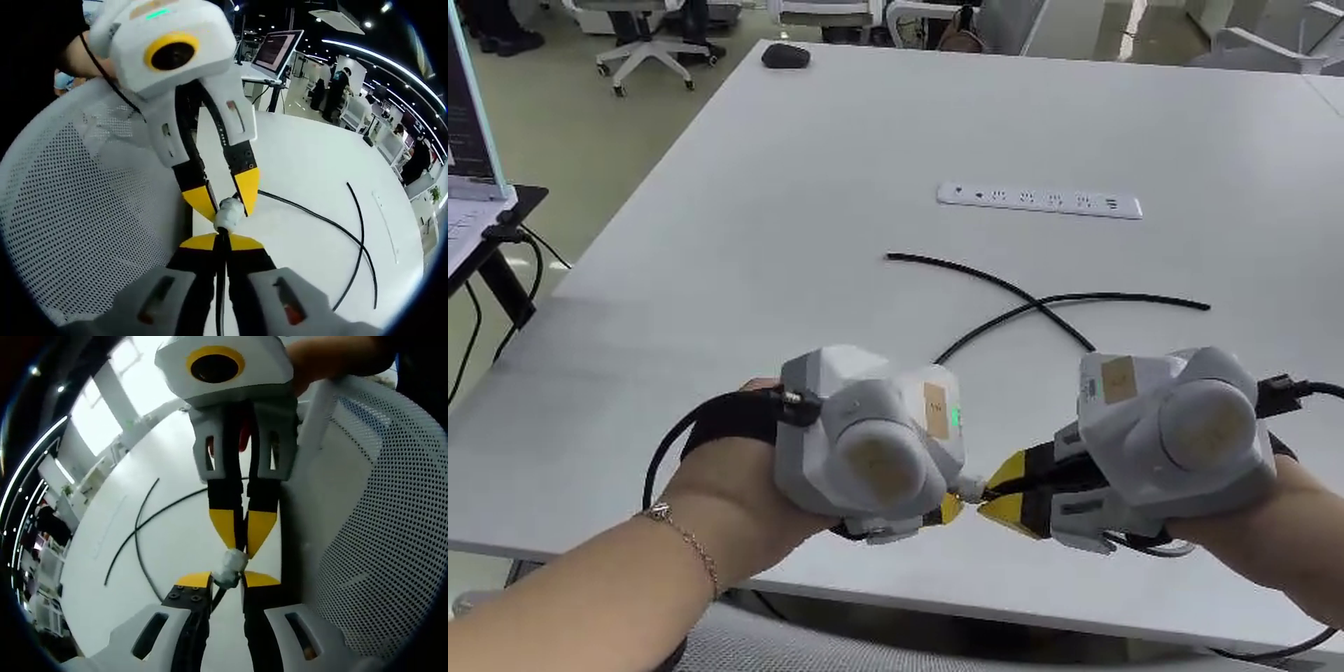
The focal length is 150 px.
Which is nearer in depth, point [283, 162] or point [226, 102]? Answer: Point [226, 102].
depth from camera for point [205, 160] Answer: 32.8 centimeters.
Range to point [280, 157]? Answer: 36.8 centimeters.
